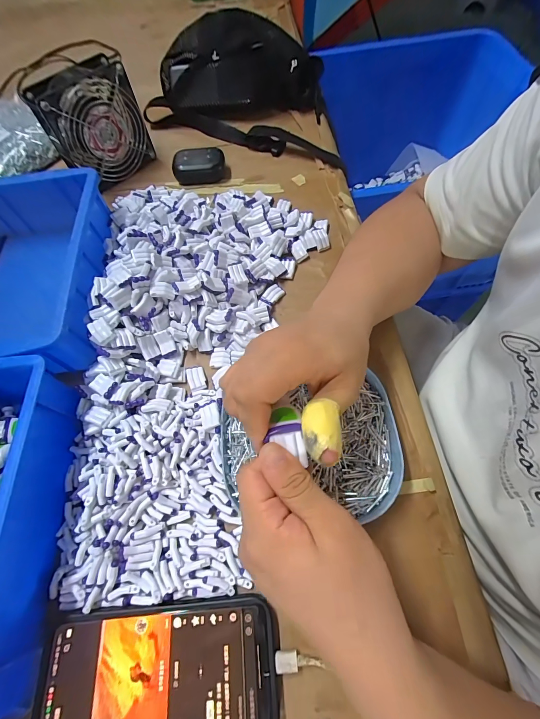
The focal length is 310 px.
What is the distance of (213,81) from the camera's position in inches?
18.99

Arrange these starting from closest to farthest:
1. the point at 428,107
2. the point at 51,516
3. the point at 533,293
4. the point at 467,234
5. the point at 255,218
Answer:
the point at 533,293 < the point at 51,516 < the point at 467,234 < the point at 255,218 < the point at 428,107

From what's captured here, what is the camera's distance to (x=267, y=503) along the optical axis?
0.543 feet

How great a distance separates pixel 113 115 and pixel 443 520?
0.599 metres

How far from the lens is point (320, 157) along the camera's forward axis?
17.96 inches

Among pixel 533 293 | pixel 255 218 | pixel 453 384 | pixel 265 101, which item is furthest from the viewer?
pixel 265 101

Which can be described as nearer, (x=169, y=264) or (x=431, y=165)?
(x=169, y=264)

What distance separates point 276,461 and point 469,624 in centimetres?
20.2

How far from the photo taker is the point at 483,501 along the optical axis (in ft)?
0.820

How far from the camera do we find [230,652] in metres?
0.216

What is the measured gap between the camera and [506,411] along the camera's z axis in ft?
0.837

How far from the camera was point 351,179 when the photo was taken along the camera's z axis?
981mm

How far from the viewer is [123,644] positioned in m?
0.221

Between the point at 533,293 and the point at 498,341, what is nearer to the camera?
the point at 533,293

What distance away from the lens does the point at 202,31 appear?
45.9 centimetres

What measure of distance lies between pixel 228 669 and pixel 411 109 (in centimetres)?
119.9

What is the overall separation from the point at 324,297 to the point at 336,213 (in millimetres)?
227

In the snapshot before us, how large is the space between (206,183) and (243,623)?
1.660 ft

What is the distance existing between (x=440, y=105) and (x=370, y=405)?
0.988 metres

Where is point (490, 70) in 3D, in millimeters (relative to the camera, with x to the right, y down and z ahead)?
(514, -675, 719)

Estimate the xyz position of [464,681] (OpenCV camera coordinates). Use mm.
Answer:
(108, 180, 172)

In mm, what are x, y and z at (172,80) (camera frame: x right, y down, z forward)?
(-155, -445, 491)

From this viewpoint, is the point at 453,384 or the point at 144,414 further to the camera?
the point at 453,384
